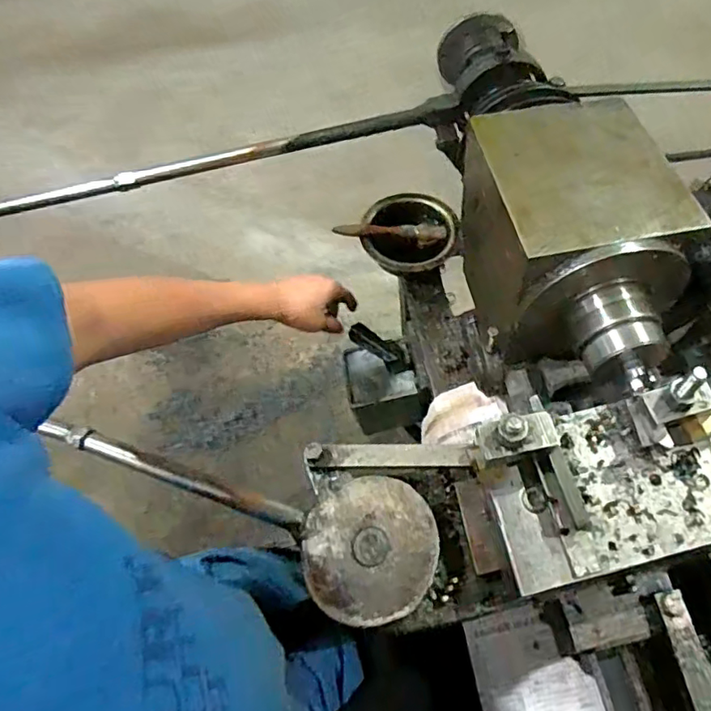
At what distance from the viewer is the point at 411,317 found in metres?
0.760

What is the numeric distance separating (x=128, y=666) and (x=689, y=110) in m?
0.682

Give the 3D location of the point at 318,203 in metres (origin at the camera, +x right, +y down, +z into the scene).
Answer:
(-0.110, -0.486, 1.711)

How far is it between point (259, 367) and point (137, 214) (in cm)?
70.5

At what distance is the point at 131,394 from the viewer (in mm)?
1533

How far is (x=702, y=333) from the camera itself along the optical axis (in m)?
0.645

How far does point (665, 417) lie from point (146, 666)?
0.343 metres

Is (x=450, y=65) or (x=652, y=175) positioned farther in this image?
(x=450, y=65)

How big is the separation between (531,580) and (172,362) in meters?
1.327

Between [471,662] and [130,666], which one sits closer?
[130,666]

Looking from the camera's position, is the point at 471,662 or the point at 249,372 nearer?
the point at 471,662

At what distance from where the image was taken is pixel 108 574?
0.296m

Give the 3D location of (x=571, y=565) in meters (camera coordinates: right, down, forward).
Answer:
(0.148, 0.139, 0.382)

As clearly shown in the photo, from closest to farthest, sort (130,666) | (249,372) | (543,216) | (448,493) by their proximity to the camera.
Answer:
(130,666), (543,216), (448,493), (249,372)

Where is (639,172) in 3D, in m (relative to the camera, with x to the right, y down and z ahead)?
(0.238, -0.153, 0.415)

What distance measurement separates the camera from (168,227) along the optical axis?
1.816 metres

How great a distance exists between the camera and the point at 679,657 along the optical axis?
1.293ft

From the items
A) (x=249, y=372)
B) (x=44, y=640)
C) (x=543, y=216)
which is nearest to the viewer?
(x=44, y=640)

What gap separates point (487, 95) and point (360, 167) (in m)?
1.101

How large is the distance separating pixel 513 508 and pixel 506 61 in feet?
1.502

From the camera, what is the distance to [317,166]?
64.82 inches

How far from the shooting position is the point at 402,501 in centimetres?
44.7

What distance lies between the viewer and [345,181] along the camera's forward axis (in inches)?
65.26
